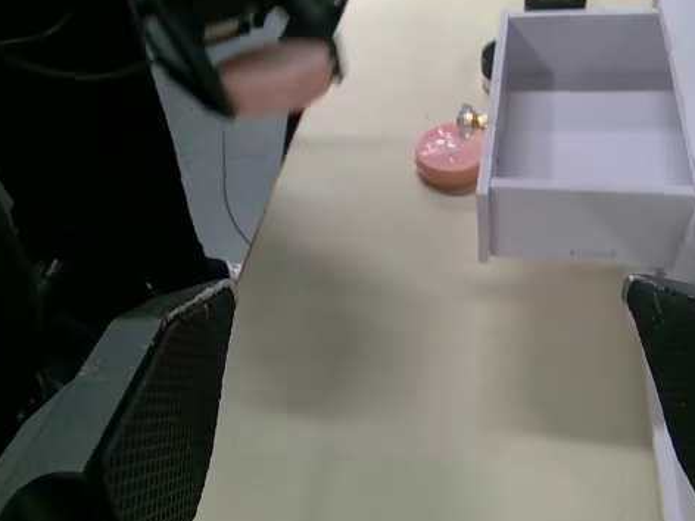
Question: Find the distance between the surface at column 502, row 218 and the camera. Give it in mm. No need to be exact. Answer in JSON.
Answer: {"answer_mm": 252}

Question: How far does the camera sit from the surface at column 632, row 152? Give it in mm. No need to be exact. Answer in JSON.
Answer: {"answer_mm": 279}

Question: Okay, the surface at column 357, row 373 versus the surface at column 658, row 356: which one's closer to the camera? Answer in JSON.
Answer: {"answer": "surface at column 658, row 356"}

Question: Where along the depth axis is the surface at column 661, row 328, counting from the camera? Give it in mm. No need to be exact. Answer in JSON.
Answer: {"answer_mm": 89}

